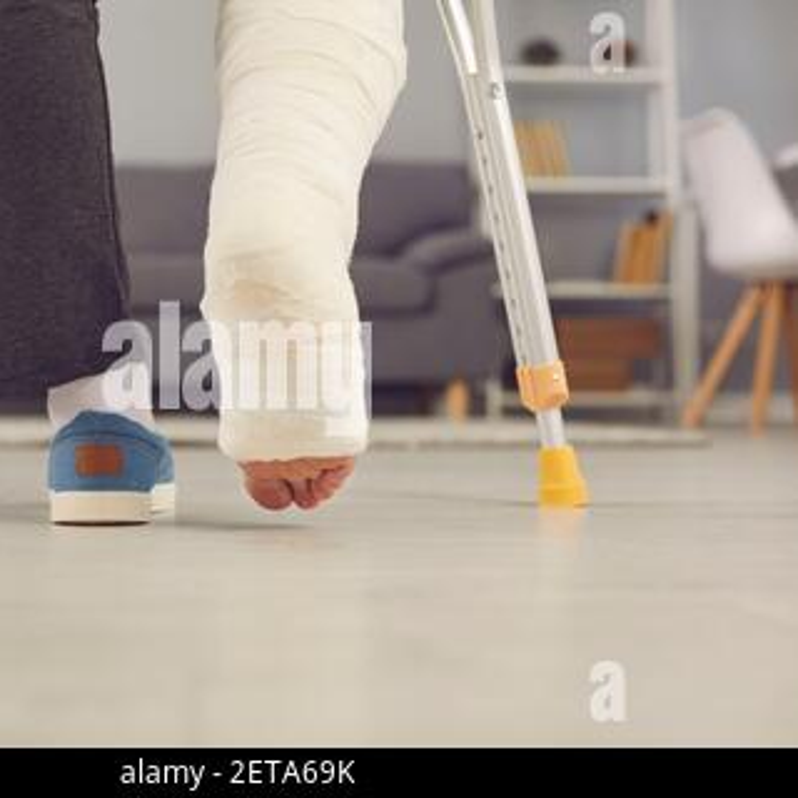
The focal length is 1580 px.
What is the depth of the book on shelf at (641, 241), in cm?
507.0
